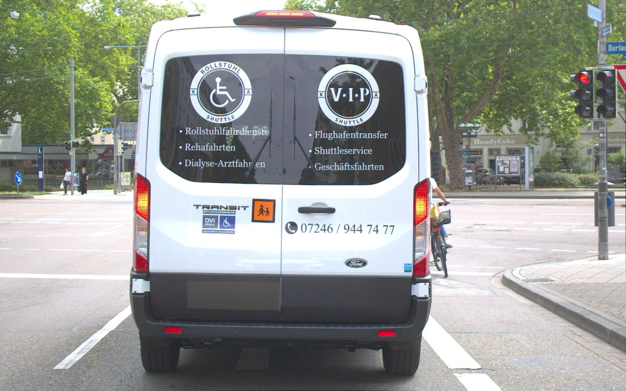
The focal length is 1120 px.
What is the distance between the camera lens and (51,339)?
32.9 feet

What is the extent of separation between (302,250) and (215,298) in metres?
0.66

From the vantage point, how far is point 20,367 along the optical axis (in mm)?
8616

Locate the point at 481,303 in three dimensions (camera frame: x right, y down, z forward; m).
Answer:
(1.94, 1.27, 12.73)

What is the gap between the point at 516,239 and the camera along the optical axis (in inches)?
921

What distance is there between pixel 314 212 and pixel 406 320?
2.96 feet

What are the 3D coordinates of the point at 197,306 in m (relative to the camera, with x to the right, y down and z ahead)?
(-0.73, 0.73, 7.16)

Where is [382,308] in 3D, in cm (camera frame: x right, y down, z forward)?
(46, 74, 711)

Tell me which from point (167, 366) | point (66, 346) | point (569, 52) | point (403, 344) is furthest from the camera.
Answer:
point (569, 52)

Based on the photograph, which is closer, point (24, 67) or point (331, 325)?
point (331, 325)

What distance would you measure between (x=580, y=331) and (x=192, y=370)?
15.6ft

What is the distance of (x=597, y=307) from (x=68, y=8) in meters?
72.1

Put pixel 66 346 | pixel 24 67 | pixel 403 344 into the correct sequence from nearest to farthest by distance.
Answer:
pixel 403 344
pixel 66 346
pixel 24 67

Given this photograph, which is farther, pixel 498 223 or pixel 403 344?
pixel 498 223

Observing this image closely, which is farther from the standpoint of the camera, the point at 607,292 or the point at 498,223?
the point at 498,223

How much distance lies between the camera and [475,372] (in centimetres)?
842

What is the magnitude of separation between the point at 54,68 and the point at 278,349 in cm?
7370

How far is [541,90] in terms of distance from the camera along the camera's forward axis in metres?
69.9

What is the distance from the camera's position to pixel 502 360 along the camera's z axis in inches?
352

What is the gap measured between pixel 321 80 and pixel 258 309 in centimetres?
153

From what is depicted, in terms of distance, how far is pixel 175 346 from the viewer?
770 cm

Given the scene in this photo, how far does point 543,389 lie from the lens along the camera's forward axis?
7.90m

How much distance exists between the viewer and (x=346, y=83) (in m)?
7.14
